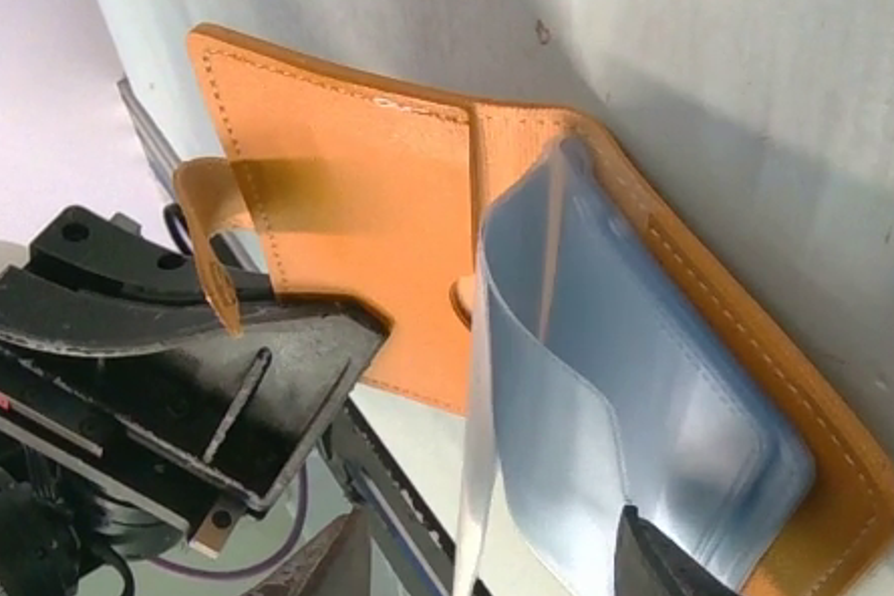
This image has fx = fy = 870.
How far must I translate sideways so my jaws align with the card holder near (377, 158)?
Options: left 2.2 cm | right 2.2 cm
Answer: left 2.2 cm
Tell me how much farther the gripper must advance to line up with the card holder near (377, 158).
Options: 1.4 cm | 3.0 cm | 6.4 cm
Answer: 6.4 cm
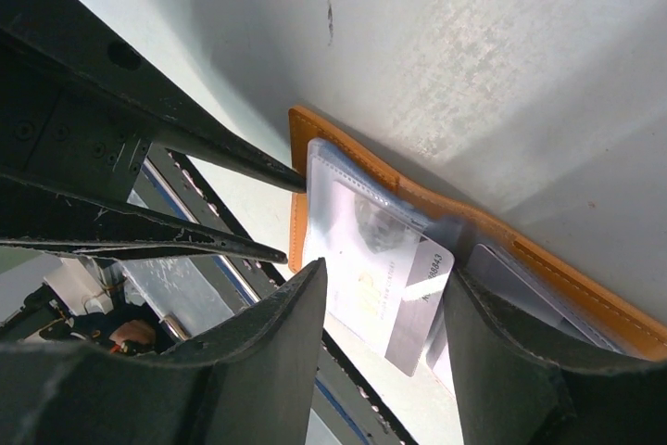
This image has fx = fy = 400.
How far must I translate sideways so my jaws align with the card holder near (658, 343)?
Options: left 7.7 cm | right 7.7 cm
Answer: right 7.7 cm
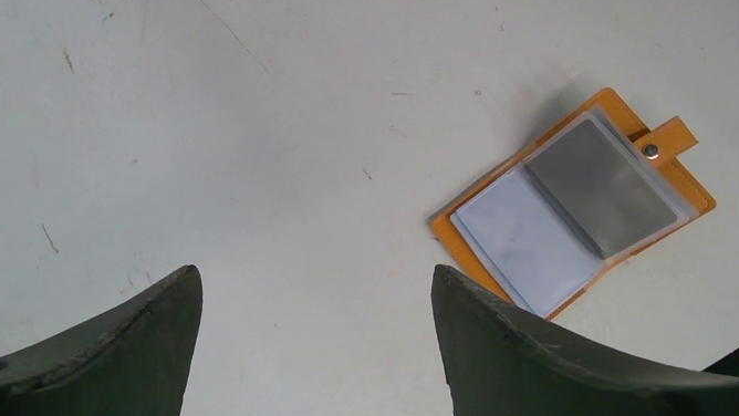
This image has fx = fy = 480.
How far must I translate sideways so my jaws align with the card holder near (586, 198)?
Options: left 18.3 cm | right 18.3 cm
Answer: right 18.3 cm
